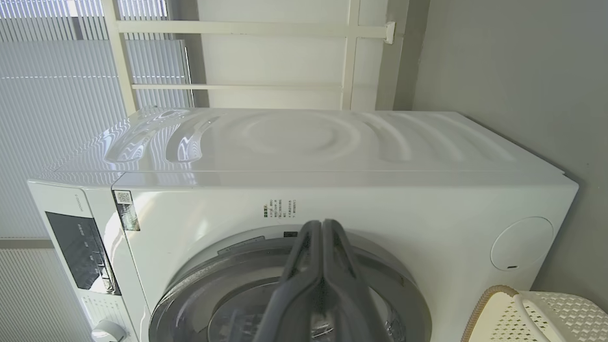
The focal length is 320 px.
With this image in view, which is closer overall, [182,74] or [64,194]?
[64,194]

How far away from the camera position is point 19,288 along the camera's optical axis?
1.483 meters

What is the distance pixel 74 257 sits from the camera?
40.2cm

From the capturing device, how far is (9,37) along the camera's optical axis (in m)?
1.047

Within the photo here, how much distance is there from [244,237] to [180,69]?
867 mm

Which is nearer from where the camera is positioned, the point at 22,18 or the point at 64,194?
the point at 64,194

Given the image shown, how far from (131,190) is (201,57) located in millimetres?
802

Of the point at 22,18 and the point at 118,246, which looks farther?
the point at 22,18

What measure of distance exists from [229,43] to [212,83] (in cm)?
14.2

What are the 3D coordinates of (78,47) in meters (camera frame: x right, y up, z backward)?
(-0.759, 0.419, -1.079)

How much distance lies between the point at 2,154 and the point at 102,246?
3.974 ft

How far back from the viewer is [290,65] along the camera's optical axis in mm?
1081

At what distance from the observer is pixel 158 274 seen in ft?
1.351

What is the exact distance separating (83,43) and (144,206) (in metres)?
1.006

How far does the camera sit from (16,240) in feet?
4.458

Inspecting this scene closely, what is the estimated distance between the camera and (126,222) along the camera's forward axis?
0.385 meters

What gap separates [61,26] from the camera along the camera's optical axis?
1050 millimetres

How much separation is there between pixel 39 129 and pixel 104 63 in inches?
14.28

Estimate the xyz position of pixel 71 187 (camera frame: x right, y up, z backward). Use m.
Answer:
(-0.266, -0.019, -0.367)

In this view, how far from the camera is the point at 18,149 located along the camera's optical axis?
1.195 meters

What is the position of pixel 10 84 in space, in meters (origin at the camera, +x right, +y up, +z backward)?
(-1.026, 0.304, -1.104)
